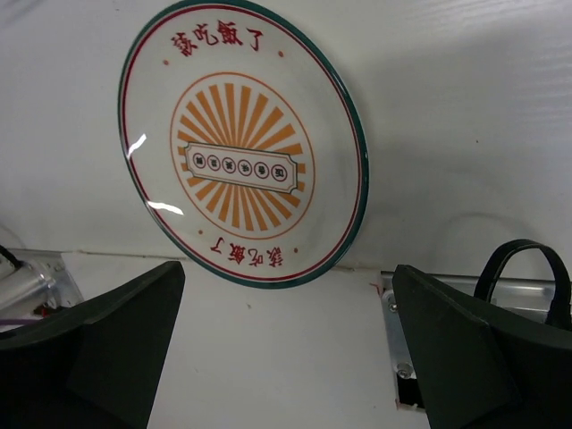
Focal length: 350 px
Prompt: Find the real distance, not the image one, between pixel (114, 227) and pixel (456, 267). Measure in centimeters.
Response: ~32.8 cm.

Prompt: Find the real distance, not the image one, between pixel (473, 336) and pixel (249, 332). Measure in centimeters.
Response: ~27.7 cm.

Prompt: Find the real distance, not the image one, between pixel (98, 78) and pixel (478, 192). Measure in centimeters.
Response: ~29.7 cm.

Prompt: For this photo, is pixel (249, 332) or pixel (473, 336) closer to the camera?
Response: Pixel (473, 336).

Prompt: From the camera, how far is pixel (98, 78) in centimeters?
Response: ~28.7 cm.

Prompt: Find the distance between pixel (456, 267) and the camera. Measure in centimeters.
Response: ~21.8 cm.

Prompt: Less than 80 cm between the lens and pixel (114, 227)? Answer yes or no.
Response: Yes.

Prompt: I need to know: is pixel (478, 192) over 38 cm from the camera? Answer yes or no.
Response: No.

